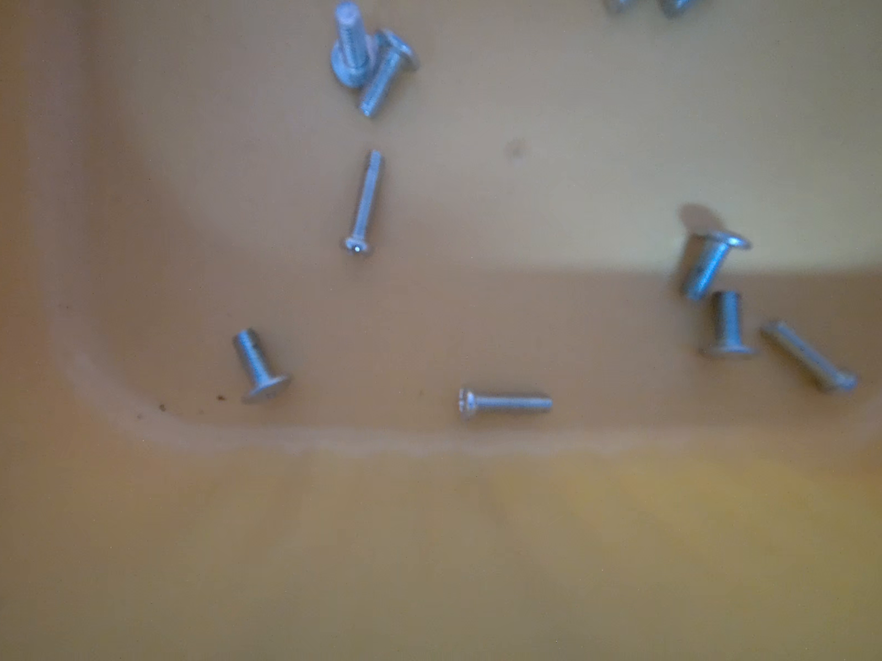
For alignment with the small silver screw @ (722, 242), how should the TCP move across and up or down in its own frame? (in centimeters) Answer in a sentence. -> Move the gripper 7.3 cm right and 6.5 cm up.
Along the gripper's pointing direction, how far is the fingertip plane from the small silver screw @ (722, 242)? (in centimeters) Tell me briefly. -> Roughly 2.5 cm ahead of the tips.
